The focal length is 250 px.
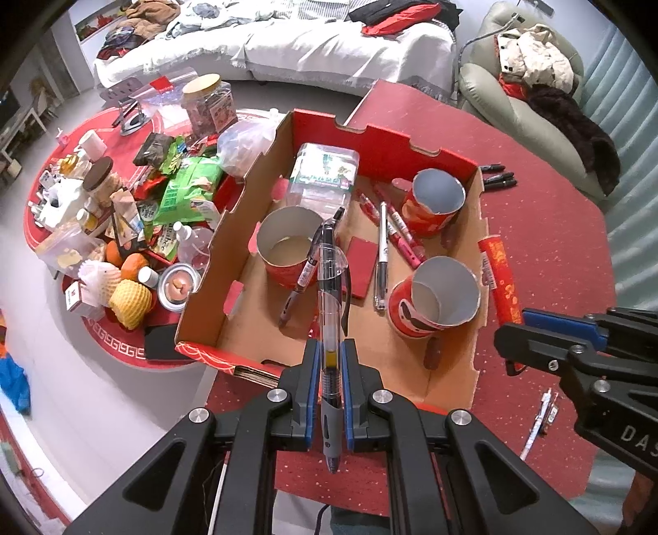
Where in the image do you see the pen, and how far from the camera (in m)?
(331, 313), 0.117 m

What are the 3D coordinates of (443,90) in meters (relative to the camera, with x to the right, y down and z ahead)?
(0.438, -0.712, 0.684)

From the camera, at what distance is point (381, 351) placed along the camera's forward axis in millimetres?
260

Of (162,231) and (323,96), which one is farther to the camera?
(323,96)

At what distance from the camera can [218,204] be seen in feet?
1.498

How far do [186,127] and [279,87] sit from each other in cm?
80.1

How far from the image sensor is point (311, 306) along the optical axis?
0.883ft

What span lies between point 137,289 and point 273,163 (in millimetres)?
361

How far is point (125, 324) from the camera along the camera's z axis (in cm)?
36.5

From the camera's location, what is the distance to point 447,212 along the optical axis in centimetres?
26.6

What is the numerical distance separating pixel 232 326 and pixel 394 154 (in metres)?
0.281

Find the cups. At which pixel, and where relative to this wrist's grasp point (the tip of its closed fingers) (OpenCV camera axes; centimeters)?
[436, 301], offset (12.6, -0.7, 14.4)

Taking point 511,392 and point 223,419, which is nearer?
point 223,419

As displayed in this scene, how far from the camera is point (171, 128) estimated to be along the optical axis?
1.779 feet

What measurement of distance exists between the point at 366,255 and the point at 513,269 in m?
0.232

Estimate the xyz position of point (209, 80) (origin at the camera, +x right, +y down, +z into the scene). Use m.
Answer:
(-0.299, -0.496, 0.430)

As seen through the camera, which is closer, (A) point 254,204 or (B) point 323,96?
(A) point 254,204

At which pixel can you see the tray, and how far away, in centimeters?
(230,264), 24.1 centimeters

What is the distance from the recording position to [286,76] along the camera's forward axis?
874 millimetres

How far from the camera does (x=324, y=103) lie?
101.7 centimetres
